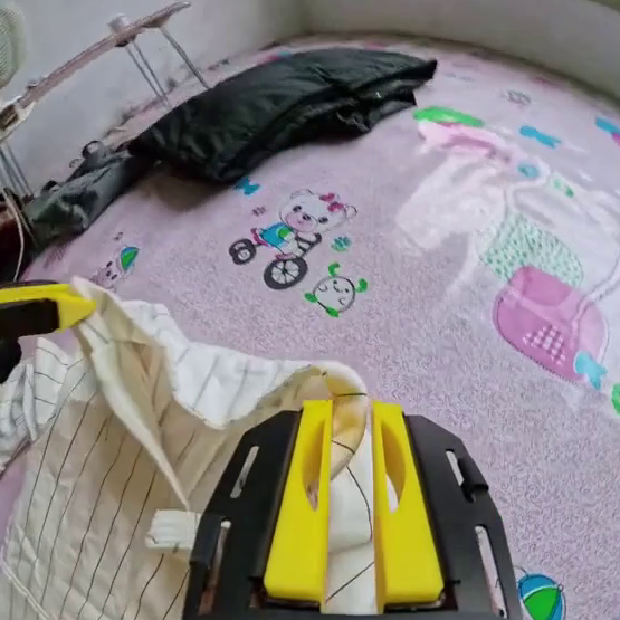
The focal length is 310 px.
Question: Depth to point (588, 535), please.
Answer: Roughly 13.4 cm.

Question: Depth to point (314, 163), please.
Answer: Roughly 46.4 cm.

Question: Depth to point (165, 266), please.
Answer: Roughly 40.2 cm.

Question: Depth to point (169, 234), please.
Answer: Roughly 44.5 cm.

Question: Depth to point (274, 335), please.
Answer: Roughly 29.6 cm.

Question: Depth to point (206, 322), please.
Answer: Roughly 32.8 cm.

